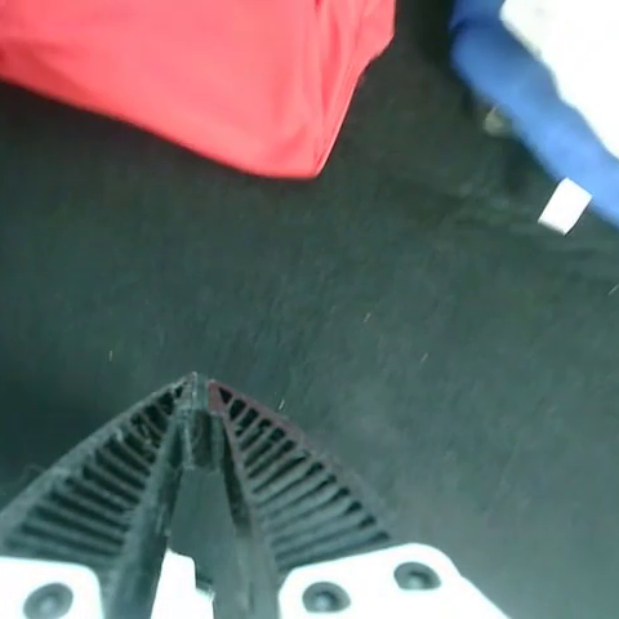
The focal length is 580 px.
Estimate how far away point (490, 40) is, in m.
0.23
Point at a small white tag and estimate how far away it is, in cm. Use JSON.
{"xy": [565, 206], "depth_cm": 27.3}
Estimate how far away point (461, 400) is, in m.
0.28
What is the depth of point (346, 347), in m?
0.27
